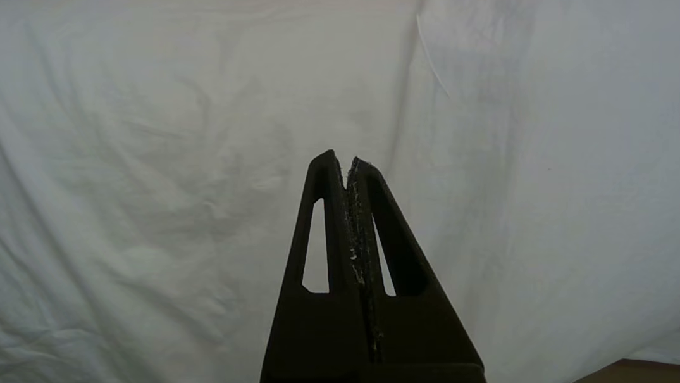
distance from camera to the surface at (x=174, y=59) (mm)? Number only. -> 336
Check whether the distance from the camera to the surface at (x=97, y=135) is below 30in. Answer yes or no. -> Yes.
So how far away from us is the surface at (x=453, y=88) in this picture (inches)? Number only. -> 11.7
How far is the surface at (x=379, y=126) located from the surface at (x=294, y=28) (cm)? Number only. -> 11.9
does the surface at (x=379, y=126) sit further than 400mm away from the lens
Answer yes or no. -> No.
